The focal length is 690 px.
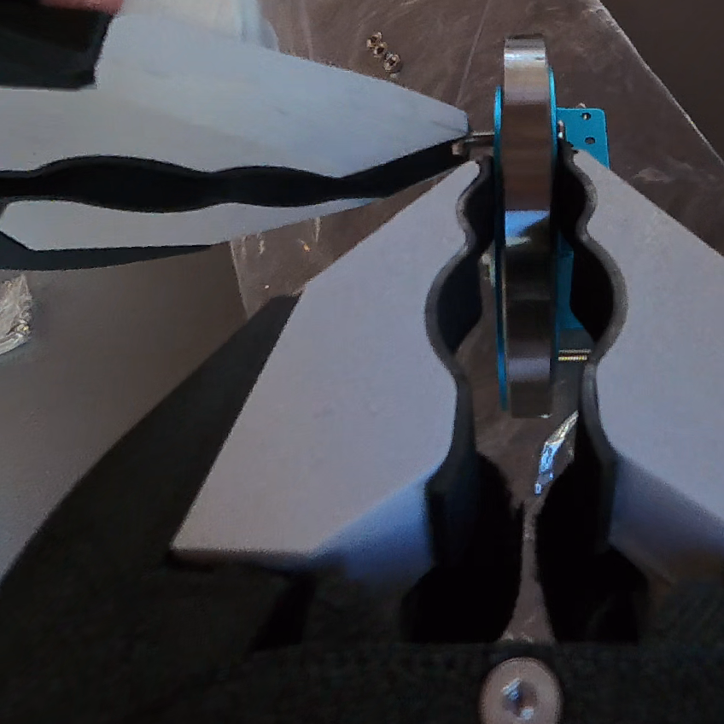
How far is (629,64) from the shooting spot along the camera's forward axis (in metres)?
0.207

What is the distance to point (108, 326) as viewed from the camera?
0.326m

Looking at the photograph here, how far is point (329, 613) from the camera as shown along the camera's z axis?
0.218 feet

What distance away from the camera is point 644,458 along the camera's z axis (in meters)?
0.070

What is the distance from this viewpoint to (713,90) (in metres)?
0.188

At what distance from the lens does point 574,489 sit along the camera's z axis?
19.2cm

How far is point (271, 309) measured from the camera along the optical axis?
3.87 inches

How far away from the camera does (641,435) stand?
0.072m

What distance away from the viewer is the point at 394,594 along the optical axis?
0.079 metres
